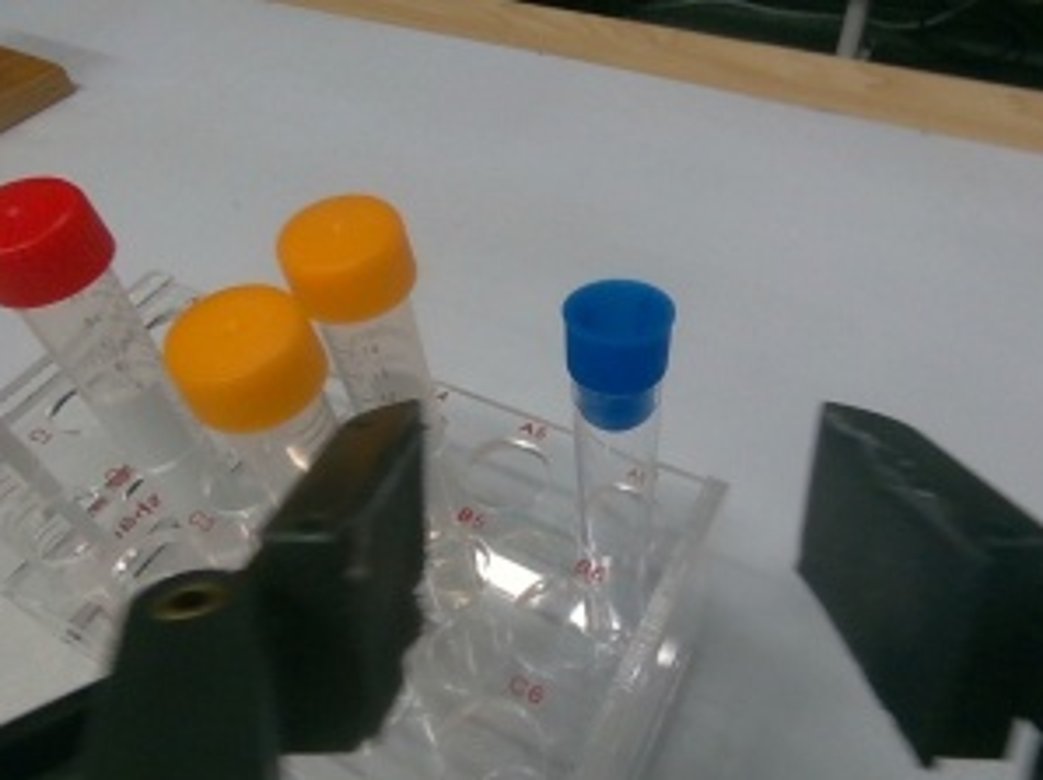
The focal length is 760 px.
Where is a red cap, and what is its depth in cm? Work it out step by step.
Pixel: (29, 236)
Opposite edges: (4, 187), (61, 300)
Apparent size = sqrt((61 - 4)^2 + (300 - 187)^2) = 127 px
Real size: about 2.0 cm
Distance from the camera = focal length * real size / apparent size = 760 * 2.0 / 127 = 12.0 cm
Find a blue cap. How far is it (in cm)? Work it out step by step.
Pixel: (617, 309)
Opposite edges: (619, 281), (619, 428)
Apparent size = 428 - 281 = 147 px
Real size: about 2.2 cm
Distance from the camera = focal length * real size / apparent size = 760 * 2.2 / 147 = 11.4 cm
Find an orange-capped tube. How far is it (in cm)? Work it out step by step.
Pixel: (246, 358)
Opposite edges: (209, 424), (317, 336)
Apparent size = sqrt((317 - 209)^2 + (424 - 336)^2) = 139 px
Real size: about 1.9 cm
Distance from the camera = focal length * real size / apparent size = 760 * 1.9 / 139 = 10.4 cm
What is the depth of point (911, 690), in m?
0.08
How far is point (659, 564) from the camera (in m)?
0.14
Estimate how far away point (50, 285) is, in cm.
11.9
